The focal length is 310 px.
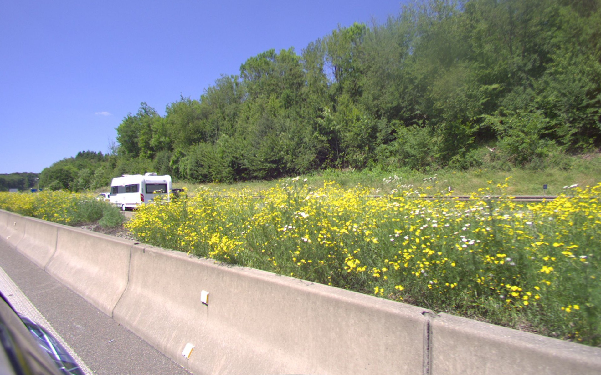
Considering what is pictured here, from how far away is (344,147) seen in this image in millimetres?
39144

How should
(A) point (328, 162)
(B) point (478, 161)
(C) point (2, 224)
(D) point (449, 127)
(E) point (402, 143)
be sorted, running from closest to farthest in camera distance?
(C) point (2, 224), (B) point (478, 161), (D) point (449, 127), (E) point (402, 143), (A) point (328, 162)

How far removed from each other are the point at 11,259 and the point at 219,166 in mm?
40251

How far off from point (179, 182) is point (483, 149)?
27846mm

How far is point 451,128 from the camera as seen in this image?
93.1 ft

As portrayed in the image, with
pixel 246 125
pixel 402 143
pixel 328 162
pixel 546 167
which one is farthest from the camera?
pixel 246 125

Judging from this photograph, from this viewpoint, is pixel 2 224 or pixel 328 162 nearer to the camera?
pixel 2 224

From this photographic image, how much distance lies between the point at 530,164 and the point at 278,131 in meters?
28.6

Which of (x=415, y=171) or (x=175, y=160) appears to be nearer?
(x=415, y=171)

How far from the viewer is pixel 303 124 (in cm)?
4668

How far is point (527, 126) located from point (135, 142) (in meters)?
76.0

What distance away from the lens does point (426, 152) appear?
96.7 ft

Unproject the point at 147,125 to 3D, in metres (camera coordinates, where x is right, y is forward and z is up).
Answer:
(-33.18, 69.73, 13.24)

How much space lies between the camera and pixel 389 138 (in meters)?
36.6

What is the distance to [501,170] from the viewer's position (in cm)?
2452

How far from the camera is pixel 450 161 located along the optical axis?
3075cm

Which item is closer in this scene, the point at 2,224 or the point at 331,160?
the point at 2,224

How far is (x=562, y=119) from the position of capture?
1018 inches

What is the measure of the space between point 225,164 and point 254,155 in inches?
276

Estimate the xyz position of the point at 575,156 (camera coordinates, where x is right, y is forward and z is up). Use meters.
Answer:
(21.88, 24.41, 2.28)

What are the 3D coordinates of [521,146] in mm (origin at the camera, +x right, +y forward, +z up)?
(17146, 23719, 2954)

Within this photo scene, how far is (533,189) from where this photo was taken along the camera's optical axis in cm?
2003

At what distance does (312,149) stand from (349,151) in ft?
17.6
